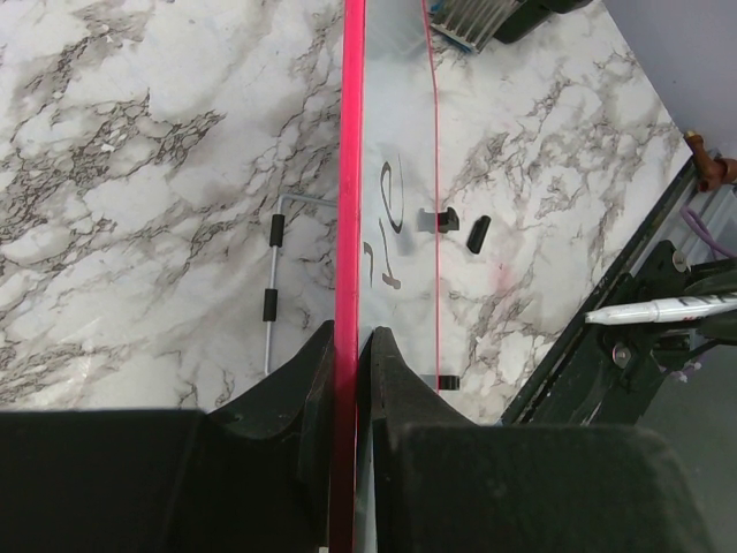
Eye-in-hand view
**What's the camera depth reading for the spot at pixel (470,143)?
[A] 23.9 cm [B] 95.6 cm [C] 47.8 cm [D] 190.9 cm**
[C]

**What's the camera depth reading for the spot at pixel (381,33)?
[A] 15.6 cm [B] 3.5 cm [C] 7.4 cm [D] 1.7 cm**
[A]

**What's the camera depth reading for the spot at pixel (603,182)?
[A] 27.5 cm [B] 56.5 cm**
[B]

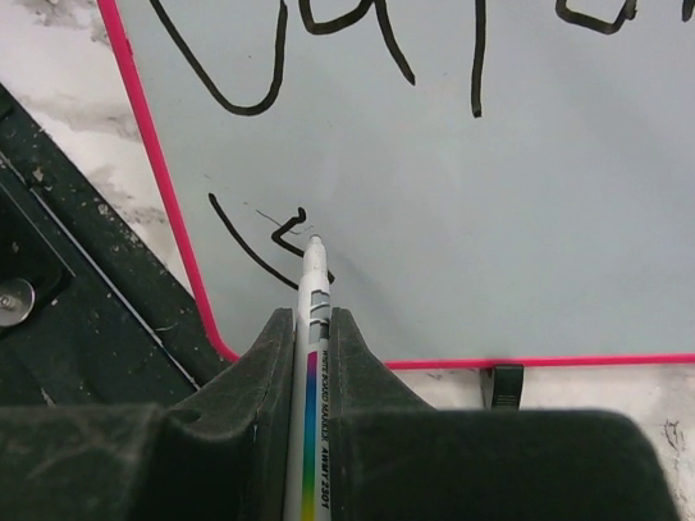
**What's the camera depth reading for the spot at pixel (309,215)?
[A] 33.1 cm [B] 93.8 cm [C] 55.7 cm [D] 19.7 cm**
[D]

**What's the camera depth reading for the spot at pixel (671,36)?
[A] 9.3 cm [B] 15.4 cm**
[B]

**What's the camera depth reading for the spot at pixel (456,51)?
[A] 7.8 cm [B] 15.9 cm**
[B]

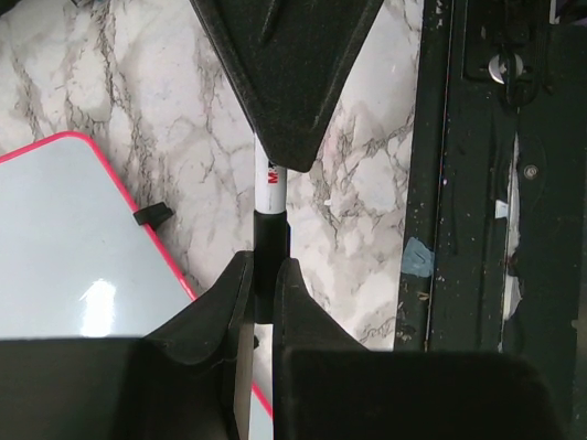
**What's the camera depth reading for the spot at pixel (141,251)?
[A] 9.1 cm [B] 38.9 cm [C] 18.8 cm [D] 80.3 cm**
[B]

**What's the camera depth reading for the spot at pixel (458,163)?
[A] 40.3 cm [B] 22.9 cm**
[A]

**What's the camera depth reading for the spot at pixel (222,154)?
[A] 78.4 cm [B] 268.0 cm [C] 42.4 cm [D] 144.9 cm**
[C]

